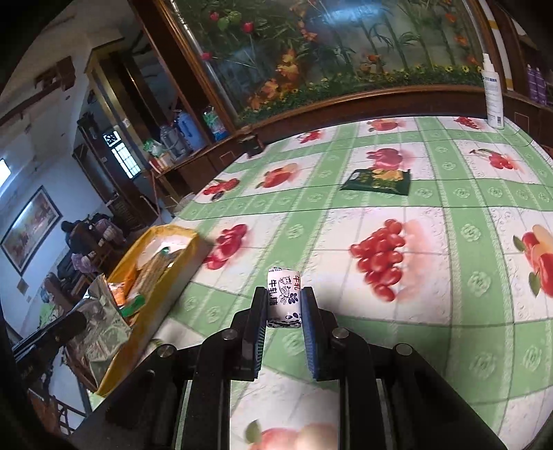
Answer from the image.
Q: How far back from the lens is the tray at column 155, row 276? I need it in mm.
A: ~233 mm
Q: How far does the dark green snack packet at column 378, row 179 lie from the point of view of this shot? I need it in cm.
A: ~24.7 cm
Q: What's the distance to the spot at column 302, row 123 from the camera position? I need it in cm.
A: ~111.8 cm
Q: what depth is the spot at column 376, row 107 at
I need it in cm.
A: ~88.1 cm
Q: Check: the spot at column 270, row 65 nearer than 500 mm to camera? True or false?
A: false
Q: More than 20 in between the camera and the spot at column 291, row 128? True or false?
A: true
